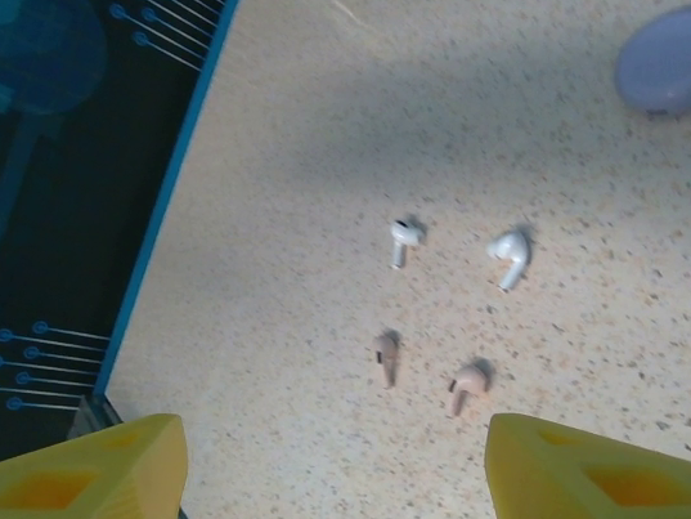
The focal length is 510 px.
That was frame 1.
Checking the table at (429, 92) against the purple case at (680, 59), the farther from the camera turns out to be the table.
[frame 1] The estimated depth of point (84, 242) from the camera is 0.697 m.
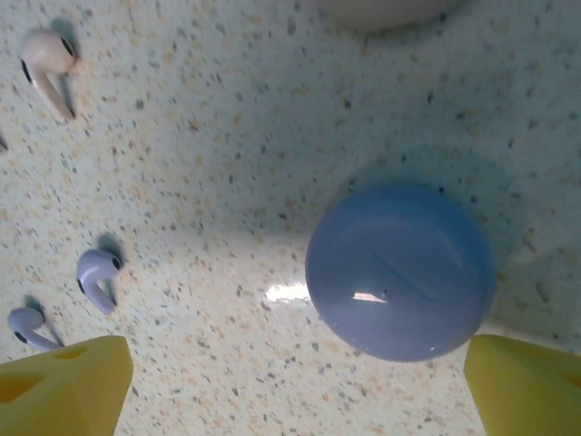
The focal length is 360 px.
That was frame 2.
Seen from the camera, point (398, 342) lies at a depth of 0.095 m.
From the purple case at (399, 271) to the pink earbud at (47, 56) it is 0.141 m.
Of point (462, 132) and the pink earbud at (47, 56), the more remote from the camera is the pink earbud at (47, 56).
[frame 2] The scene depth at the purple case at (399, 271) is 0.091 m.
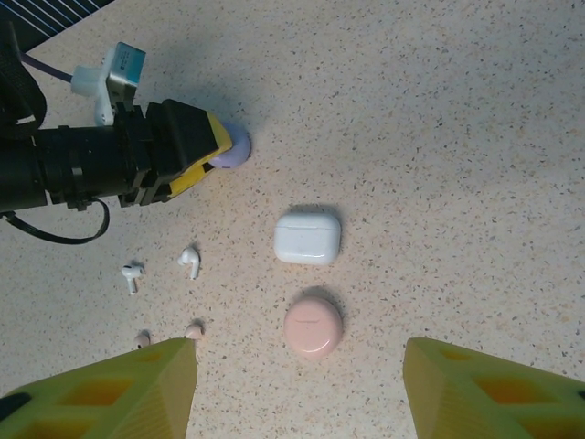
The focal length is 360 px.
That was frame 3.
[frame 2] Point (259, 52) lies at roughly 0.107 m from the camera.
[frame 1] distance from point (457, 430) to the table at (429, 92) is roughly 0.233 m
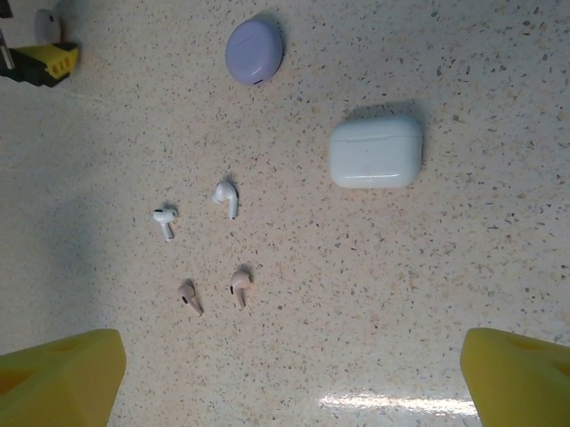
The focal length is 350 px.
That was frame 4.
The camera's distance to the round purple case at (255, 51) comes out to 0.262 m.
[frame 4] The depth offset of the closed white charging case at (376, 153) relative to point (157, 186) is -0.138 m.
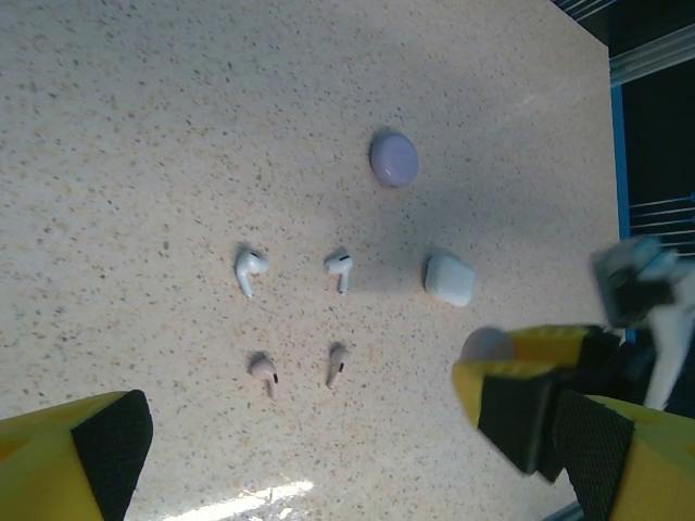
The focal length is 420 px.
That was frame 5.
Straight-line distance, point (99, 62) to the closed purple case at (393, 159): 0.228 m.
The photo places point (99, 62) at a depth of 0.258 m.
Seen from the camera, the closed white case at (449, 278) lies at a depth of 0.404 m.
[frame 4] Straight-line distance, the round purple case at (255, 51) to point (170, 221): 0.171 m.
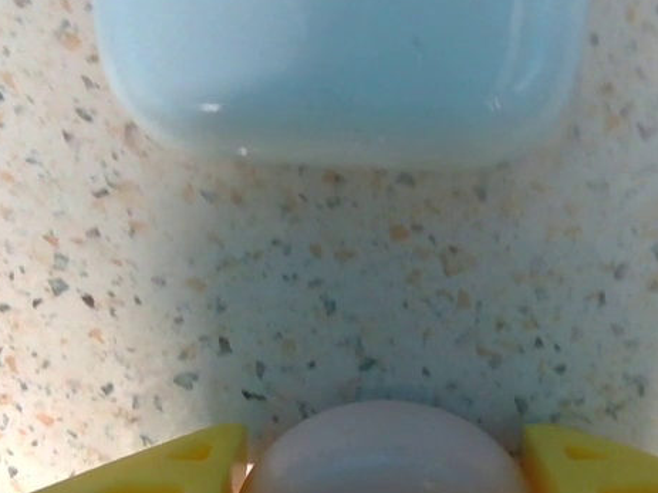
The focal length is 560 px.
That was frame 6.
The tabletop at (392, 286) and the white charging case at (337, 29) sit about 0.042 m from each other.
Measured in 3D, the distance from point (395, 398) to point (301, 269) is 0.027 m.
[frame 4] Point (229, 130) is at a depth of 0.301 m.
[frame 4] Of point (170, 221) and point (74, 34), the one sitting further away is point (74, 34).
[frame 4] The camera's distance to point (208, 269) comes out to 0.314 m.
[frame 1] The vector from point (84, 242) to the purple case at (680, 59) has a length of 0.704 m.
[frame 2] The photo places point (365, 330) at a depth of 0.098 m.
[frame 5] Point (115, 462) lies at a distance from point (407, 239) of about 0.343 m.
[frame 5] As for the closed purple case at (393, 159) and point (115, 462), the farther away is the closed purple case at (393, 159).
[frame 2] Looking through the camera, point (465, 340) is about 0.090 m away.
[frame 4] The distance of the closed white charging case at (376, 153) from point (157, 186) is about 0.231 m.
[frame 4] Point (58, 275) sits 0.455 m from the camera.
